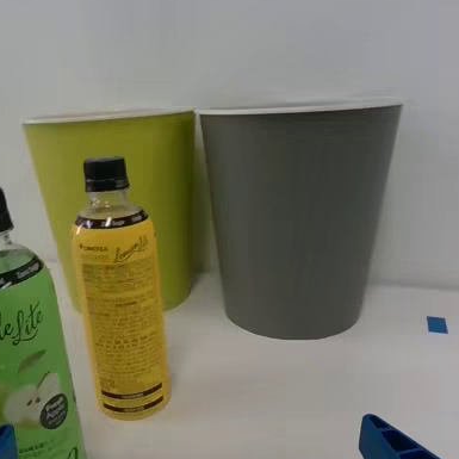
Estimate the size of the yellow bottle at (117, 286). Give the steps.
Real size ≈ 20.7 cm
Edges: (104, 157), (132, 419)
Apparent size = √((132 − 104)² + (419 − 157)²) = 263 px
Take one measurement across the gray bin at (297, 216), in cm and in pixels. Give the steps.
Real size ≈ 16.2 cm
Edges: (215, 227), (378, 217)
Apparent size = √((378 − 215)² + (227 − 217)²) = 163 px
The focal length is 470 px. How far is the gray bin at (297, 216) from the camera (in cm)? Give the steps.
Depth = focal length × real size ÷ apparent size = 470 × 16.2 ÷ 163 = 46.7 cm
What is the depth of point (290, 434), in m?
0.36
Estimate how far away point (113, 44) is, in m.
0.59
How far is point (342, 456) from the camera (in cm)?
33.8
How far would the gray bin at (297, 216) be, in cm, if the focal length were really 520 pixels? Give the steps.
Depth = focal length × real size ÷ apparent size = 520 × 16.2 ÷ 163 = 51.7 cm
